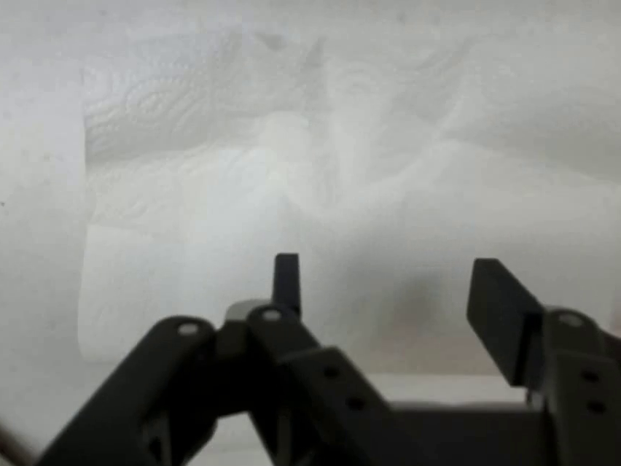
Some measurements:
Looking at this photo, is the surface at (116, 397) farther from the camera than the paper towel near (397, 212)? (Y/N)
N
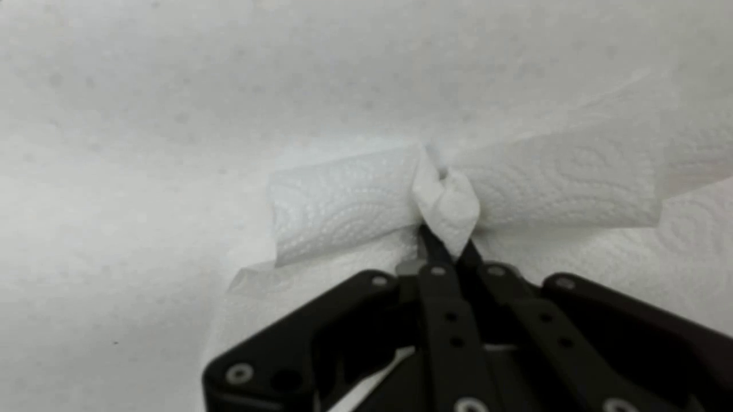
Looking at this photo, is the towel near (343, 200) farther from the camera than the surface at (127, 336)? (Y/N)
N
